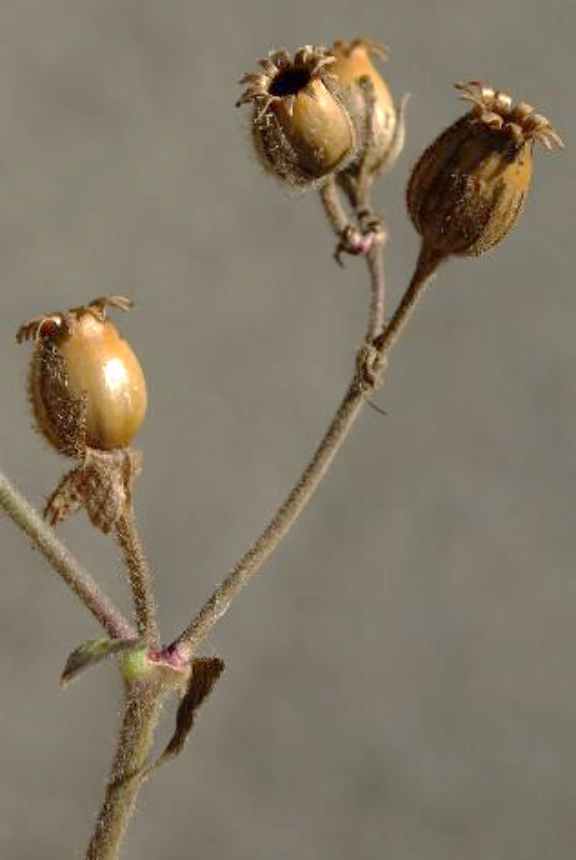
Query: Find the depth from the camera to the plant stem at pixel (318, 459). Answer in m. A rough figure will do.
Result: Somewhere near 0.16 m.
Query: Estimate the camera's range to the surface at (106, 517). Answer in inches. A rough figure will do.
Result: About 6 in.
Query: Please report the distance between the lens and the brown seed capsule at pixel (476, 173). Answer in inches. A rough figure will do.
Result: It's about 7 in away.
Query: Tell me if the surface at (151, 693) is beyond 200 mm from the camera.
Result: Nope
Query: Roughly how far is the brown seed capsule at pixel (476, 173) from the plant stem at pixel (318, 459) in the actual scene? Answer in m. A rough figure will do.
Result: It's about 0.03 m.
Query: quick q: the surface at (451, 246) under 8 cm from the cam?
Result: Nope
